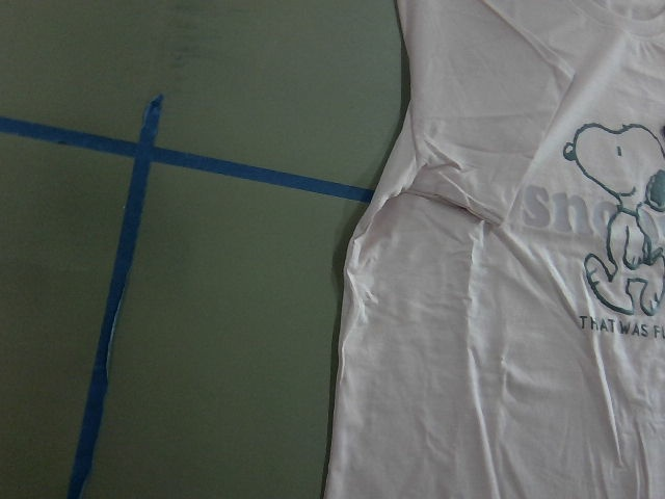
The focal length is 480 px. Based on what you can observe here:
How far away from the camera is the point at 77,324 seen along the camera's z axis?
0.932 feet

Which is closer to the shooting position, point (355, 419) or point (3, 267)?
point (3, 267)

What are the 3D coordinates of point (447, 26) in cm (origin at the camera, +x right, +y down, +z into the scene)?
(9.3, -18.5, 39.5)

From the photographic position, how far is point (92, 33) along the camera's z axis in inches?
12.39

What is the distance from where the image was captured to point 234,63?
0.339 meters

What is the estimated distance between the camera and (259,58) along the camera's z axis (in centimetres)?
34.5

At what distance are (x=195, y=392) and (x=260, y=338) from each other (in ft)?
0.166

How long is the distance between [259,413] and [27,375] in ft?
0.440

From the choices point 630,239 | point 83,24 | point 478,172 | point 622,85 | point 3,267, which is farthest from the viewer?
point 622,85

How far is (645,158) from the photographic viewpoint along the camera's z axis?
43.2 cm

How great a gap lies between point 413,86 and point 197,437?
0.293 m

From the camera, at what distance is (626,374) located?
385 mm

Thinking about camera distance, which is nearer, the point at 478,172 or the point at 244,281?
the point at 244,281

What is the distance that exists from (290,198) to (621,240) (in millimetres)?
284

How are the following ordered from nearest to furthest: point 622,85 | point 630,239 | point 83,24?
point 83,24 < point 630,239 < point 622,85

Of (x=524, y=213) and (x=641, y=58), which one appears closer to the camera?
(x=524, y=213)

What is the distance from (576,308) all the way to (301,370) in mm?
225

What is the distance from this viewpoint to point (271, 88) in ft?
1.127

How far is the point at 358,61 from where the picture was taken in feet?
1.203

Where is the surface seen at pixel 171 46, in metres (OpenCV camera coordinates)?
(-0.109, -0.140, 0.328)

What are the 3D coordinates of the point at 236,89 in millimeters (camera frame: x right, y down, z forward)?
(-67, -113, 336)

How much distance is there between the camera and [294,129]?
13.51 inches

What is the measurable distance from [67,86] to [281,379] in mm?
231
